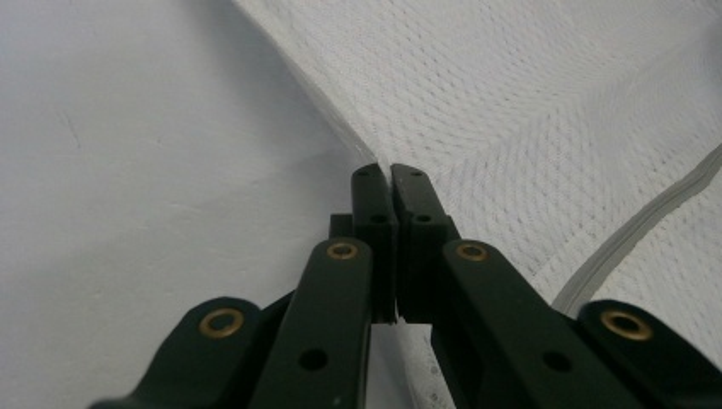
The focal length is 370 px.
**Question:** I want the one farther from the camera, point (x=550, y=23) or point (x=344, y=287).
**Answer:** point (x=550, y=23)

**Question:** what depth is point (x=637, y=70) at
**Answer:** 22.9 centimetres

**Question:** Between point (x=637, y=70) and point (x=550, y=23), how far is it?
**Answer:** 7.0 centimetres

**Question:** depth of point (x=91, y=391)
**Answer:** 8.3 centimetres

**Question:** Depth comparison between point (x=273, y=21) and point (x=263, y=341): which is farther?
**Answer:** point (x=273, y=21)

